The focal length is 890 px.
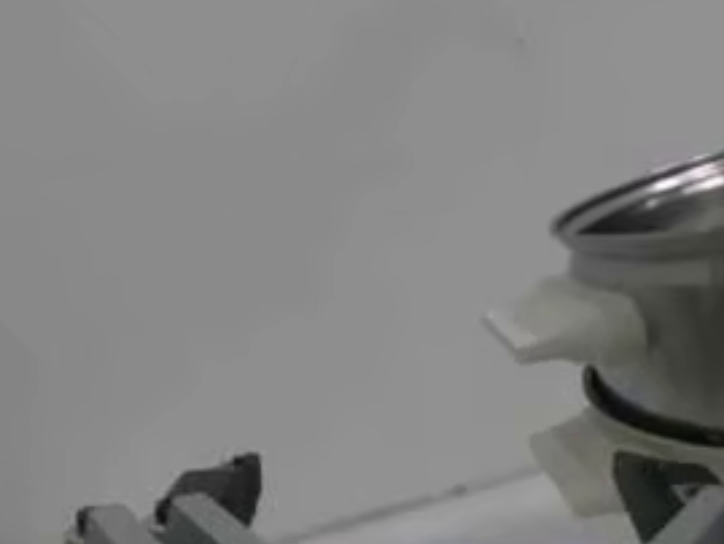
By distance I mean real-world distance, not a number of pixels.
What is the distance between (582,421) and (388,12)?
383 millimetres

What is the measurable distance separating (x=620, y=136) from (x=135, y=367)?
41.0cm

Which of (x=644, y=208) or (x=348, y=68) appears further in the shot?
(x=348, y=68)

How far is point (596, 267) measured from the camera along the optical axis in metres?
0.320

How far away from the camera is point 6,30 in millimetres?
640

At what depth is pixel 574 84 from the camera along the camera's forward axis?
0.660m

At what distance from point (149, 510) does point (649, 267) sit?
523 mm

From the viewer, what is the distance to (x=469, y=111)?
2.170ft

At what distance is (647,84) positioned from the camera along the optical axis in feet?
2.169

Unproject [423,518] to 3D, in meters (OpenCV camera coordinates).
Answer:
(0.048, 0.188, 0.679)

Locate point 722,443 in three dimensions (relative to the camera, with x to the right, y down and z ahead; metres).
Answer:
(0.118, 0.056, 0.285)

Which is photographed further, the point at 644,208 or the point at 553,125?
the point at 553,125

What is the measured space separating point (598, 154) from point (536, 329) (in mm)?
380

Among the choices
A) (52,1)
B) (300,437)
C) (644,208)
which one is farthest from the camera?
(300,437)

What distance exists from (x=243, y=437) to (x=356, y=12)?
33.4cm

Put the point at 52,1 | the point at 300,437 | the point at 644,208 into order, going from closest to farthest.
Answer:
the point at 644,208
the point at 52,1
the point at 300,437

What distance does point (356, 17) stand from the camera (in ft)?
2.125

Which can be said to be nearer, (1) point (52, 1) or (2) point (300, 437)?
(1) point (52, 1)

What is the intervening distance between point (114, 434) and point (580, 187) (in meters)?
0.406

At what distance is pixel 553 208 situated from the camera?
0.675 metres

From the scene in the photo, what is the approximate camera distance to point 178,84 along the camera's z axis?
25.62 inches

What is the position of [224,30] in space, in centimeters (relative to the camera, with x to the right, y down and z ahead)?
(-9.9, -17.5, 64.6)

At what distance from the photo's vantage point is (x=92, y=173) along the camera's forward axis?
659mm
